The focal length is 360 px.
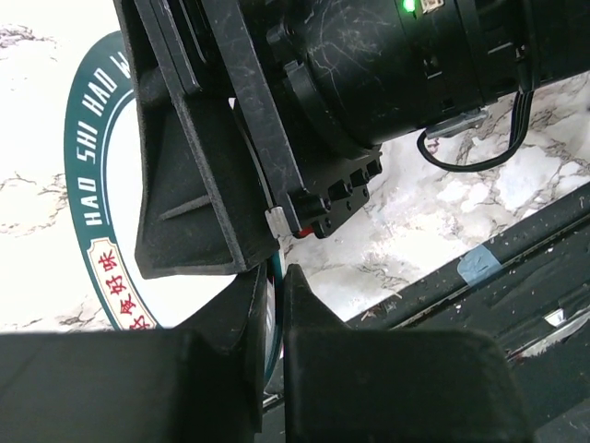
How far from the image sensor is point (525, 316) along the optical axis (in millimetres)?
287

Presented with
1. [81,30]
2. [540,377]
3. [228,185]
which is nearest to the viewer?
[228,185]

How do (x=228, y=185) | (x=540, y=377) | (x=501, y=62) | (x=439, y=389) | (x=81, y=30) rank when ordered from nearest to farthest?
(x=439, y=389), (x=501, y=62), (x=228, y=185), (x=81, y=30), (x=540, y=377)

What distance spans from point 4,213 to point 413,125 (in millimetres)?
288

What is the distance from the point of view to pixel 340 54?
0.293ft

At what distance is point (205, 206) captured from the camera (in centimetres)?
11.7

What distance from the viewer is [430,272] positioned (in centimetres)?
28.0

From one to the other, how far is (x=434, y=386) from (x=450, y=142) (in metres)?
0.275

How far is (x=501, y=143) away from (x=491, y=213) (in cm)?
5.5

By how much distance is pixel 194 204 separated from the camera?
0.118 meters

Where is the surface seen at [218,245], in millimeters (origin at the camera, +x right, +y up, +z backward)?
(-26, -7, -118)

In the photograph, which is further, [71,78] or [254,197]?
[71,78]

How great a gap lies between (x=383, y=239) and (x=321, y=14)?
0.674 ft

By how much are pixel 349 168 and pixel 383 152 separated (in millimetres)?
160

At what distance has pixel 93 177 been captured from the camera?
0.846 ft

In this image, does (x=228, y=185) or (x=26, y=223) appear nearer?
(x=228, y=185)

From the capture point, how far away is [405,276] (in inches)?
10.95

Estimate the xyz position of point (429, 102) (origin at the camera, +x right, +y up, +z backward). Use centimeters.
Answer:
(3.4, 3.2, -9.3)

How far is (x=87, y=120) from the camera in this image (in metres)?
0.256

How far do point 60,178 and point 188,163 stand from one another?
0.643 ft

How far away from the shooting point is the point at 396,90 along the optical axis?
0.091m

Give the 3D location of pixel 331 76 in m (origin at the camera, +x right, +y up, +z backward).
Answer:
(0.009, 0.038, -0.092)
